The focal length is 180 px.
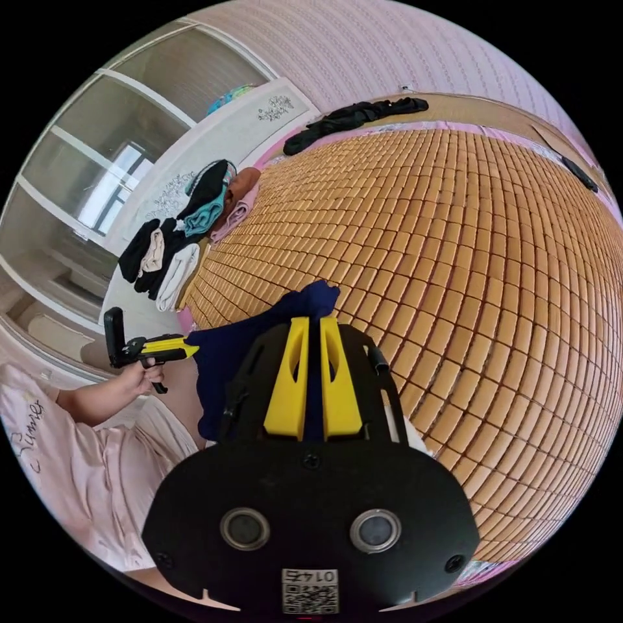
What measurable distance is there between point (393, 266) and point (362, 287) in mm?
58

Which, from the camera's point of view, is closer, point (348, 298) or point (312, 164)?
point (348, 298)

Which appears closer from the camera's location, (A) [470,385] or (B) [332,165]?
(A) [470,385]

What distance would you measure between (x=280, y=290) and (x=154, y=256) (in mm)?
658

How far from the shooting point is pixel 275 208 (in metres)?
0.513

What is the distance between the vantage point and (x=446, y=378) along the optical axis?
163 mm

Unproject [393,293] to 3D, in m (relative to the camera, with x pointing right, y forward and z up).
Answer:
(0.112, 0.236, 0.035)

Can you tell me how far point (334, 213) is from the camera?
362 mm

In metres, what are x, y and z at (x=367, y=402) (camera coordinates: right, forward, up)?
(0.022, 0.066, -0.033)

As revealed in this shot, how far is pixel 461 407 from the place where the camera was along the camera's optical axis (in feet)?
0.464

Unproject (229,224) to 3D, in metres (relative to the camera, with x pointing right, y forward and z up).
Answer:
(-0.351, 0.664, 0.396)

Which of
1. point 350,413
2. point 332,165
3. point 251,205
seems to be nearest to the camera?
point 350,413

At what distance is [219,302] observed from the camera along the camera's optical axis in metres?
0.479

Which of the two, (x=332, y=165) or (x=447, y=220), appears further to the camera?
(x=332, y=165)

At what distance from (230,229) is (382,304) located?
69.6 cm

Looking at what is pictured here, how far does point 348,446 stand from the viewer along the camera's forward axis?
4.8 centimetres

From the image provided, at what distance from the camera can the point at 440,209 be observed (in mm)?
233

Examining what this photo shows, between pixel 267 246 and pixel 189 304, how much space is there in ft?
1.453

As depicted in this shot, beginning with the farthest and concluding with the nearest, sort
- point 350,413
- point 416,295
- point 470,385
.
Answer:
point 416,295, point 470,385, point 350,413

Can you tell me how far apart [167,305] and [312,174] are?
2.462 ft

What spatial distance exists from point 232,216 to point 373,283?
26.37 inches

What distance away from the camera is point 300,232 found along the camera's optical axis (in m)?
0.394

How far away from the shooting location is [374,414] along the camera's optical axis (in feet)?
0.202
